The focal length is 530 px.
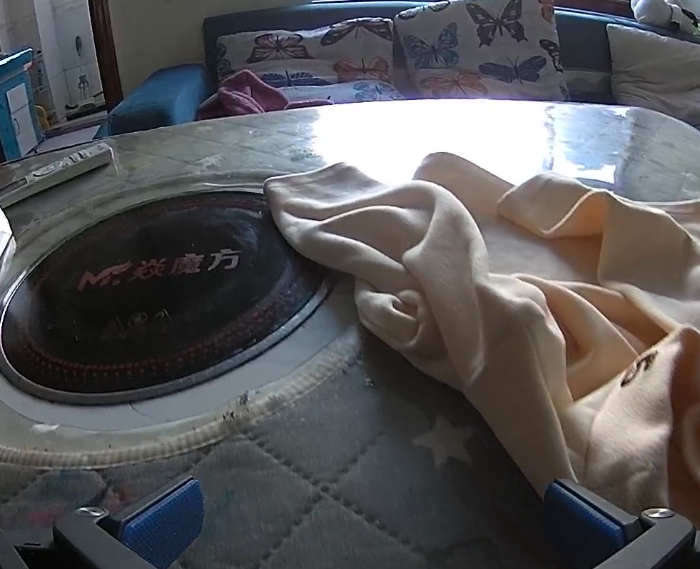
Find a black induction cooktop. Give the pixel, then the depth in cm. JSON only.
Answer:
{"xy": [151, 301], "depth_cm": 30.0}

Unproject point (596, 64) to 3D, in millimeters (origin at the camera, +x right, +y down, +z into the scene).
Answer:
(979, -927, 1868)

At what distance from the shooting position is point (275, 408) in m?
0.219

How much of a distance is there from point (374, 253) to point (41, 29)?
13.784ft

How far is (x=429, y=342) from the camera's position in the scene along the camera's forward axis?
0.715ft

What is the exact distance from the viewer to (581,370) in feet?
0.679

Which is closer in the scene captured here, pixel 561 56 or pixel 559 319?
pixel 559 319

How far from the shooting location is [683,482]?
0.146 metres

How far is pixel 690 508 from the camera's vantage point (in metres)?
0.142

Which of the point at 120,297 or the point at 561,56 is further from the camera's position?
the point at 561,56

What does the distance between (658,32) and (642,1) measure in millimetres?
209

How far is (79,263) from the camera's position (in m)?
0.346

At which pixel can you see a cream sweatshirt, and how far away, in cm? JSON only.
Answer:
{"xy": [586, 308], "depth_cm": 22.2}

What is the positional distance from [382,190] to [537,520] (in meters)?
0.230

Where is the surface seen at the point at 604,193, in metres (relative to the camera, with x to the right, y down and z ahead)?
(0.143, -0.055, 0.275)

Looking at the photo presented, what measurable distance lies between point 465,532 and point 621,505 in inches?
2.20

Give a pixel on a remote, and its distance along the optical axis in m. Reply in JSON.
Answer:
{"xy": [58, 173], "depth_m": 0.478}

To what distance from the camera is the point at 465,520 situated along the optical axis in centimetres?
16.9

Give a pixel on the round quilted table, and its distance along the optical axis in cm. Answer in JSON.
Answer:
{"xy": [301, 494], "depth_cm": 18.3}

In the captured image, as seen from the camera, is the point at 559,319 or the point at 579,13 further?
the point at 579,13

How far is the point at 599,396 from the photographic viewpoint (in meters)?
0.183
